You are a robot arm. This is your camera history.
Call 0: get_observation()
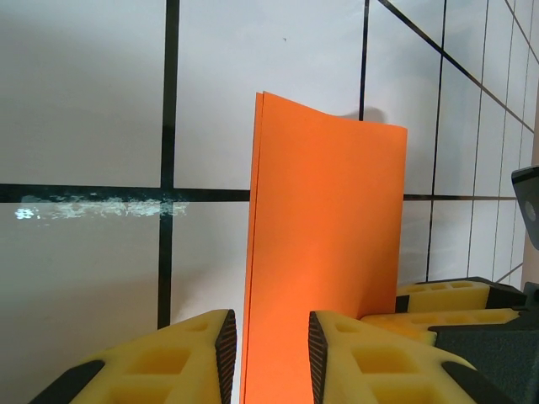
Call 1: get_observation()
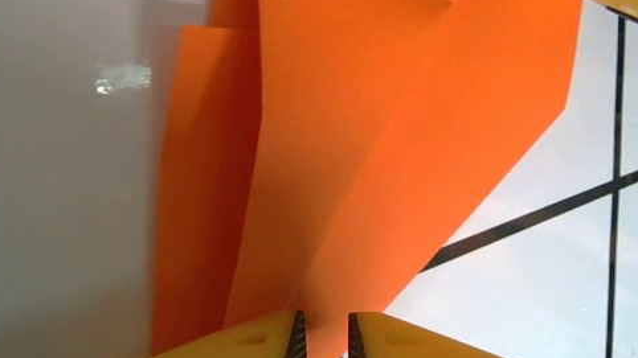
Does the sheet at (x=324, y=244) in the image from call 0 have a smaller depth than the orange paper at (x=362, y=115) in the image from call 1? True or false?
False.
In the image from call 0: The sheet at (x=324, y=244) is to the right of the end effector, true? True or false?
True.
